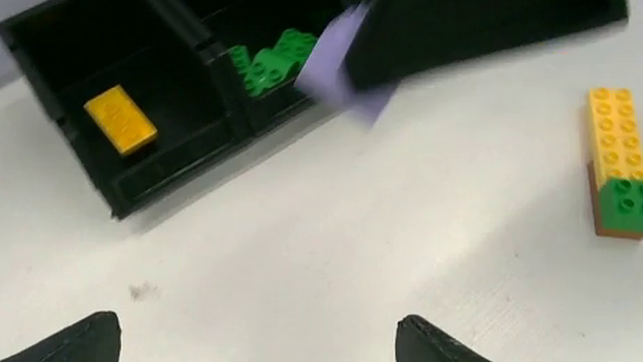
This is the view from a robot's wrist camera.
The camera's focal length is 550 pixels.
Suppose a caption reads 'the yellow brick at 113,109 appears on the right side of the green brick at 629,202'. Is the caption in error?
A. no B. yes
B. yes

If you push the yellow brick at 113,109 toward the centre of the photo, on which side of it are you, right or left?
A. right B. left
B. left

Compared with the spot now at the image centre, does the green brick at 629,202 slip out of the picture earlier or later when the camera turns right?
A. later B. earlier
A. later

